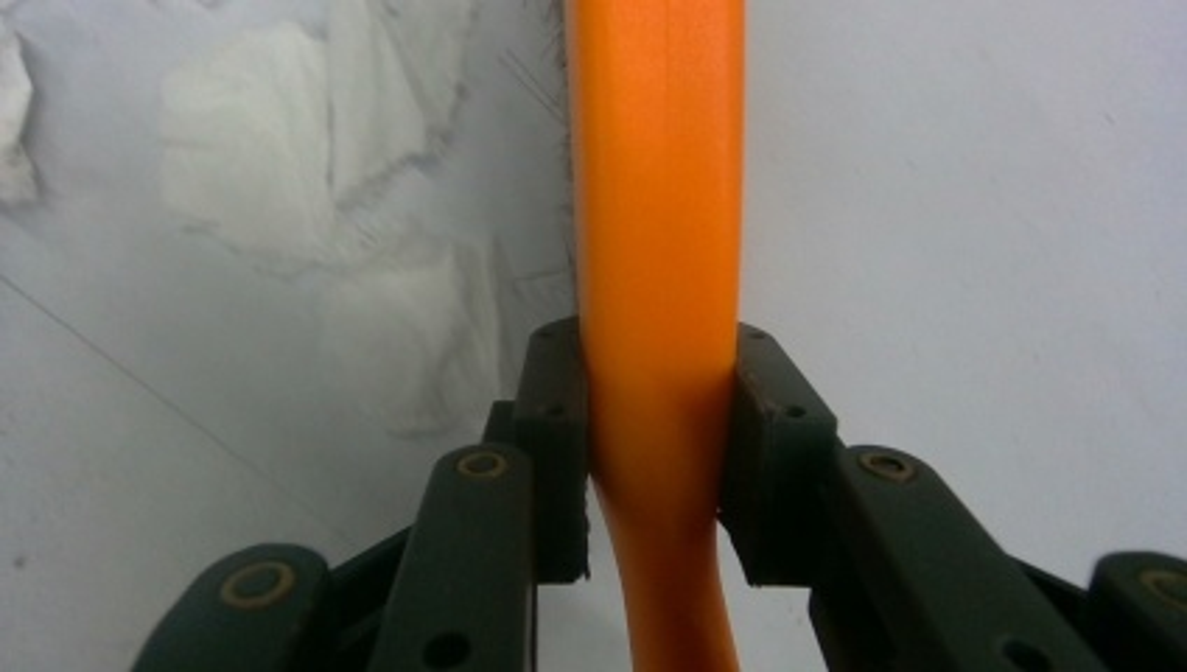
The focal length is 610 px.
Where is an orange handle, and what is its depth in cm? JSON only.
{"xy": [653, 49], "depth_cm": 7.6}
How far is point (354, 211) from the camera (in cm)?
14.1
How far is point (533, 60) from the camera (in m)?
0.149
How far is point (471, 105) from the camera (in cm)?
14.7
